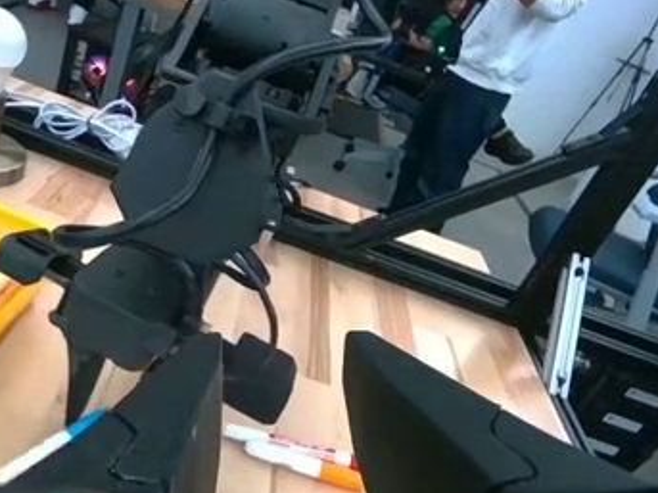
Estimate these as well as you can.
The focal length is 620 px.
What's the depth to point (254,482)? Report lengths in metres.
0.388 m

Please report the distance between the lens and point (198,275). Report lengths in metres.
0.302 m

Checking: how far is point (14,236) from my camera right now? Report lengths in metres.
0.334 m

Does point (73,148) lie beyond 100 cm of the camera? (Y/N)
N

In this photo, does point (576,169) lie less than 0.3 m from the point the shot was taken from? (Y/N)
N

